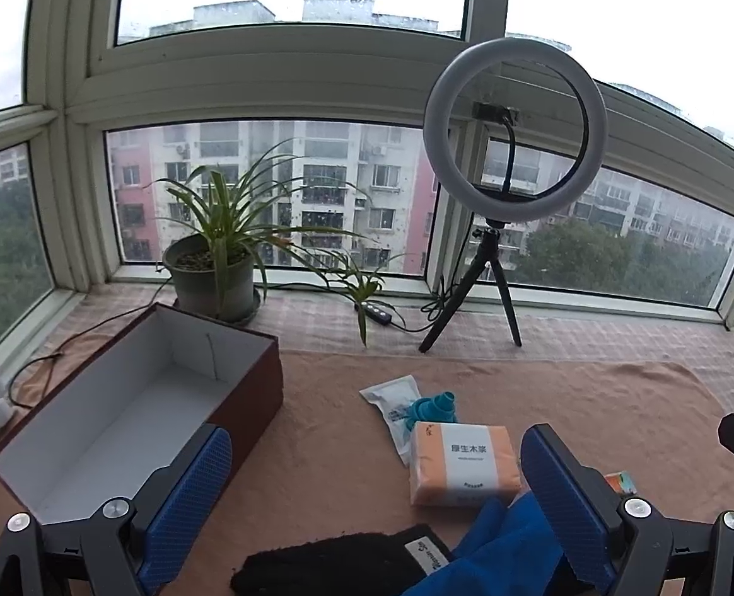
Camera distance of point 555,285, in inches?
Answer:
Approximately 30.0 inches.
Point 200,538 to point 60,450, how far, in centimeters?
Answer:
Approximately 19.2 centimeters.
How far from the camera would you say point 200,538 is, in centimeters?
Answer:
Approximately 29.2 centimeters.
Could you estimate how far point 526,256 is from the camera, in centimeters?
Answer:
Approximately 72.8 centimeters.
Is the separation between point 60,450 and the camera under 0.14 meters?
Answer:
No.
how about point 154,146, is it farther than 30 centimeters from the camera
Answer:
Yes.
